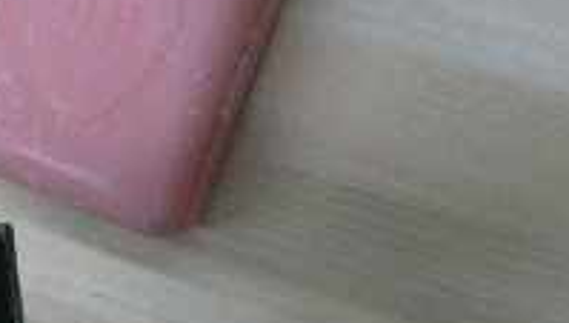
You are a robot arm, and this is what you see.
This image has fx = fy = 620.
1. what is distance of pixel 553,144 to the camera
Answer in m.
0.139 m
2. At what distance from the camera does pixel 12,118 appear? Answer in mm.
126 mm
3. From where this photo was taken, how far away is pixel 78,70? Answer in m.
0.125 m
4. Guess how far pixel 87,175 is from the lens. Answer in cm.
12.3 cm
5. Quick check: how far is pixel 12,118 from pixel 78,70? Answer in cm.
1.7 cm
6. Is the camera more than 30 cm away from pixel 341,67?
no
